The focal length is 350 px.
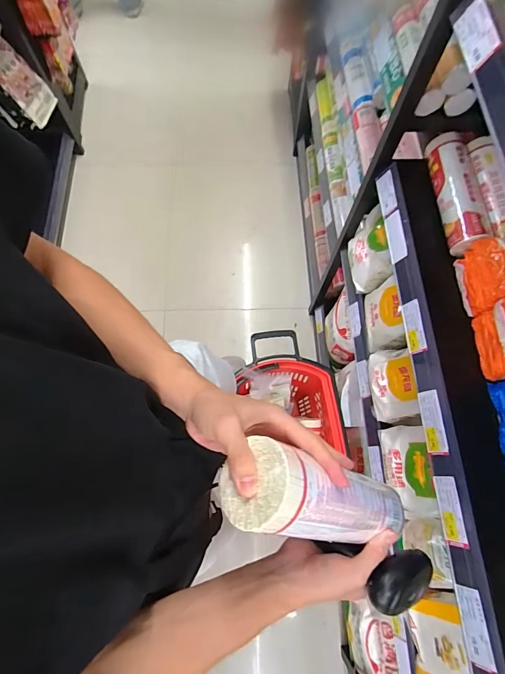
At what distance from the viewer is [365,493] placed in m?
0.35

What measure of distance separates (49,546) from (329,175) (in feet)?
3.98

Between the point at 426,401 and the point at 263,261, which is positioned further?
the point at 263,261

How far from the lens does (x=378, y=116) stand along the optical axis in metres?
0.91

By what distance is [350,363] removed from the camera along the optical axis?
3.853 feet

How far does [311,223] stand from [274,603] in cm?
133.3

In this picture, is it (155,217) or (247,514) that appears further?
(155,217)

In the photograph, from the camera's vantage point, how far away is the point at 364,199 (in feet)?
2.74

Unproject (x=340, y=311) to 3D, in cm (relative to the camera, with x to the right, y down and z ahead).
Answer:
(29.0, -8.3, 115.8)

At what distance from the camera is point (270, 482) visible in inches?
10.49

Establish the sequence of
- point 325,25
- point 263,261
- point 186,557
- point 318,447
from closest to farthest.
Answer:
1. point 318,447
2. point 186,557
3. point 325,25
4. point 263,261

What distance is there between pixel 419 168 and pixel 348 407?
25.16 inches

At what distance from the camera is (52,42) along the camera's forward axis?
1.29 meters

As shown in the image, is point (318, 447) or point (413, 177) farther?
point (413, 177)

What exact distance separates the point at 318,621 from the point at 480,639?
1.06 meters

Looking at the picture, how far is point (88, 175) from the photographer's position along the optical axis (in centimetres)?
173.4

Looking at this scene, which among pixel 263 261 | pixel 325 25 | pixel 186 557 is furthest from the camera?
pixel 263 261

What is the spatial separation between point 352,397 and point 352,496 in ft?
2.40

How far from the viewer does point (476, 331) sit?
1.991 ft

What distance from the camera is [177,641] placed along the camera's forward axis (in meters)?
0.32

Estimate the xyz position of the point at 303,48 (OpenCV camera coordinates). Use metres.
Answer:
(0.191, -1.073, 1.318)

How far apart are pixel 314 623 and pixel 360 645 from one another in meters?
0.46

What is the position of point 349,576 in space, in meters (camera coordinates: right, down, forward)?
(0.099, 0.245, 0.360)
